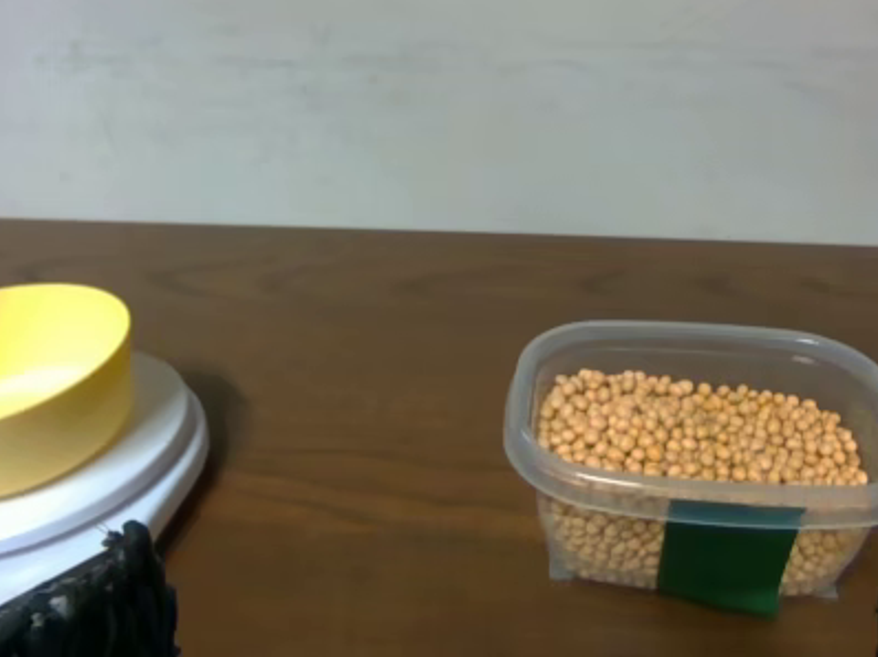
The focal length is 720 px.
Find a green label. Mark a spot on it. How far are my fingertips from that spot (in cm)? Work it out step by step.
Where the fingertips would meet: pixel (509, 607), depth ≈ 9.5 cm
Green label: pixel (722, 558), depth ≈ 27.0 cm
Forward = object depth - fingertip depth = 27.0 - 9.5 = 17.5 cm
Right of the fingertips ≈ 8.0 cm
Down from the fingertips ≈ 4.6 cm
Total distance = sqrt(forward^2 + right^2 + down^2) = sqrt(17.5^2 + 8.0^2 + 4.6^2) = 19.8 cm
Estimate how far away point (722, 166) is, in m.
0.565
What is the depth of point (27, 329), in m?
0.348
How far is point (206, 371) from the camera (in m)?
0.454
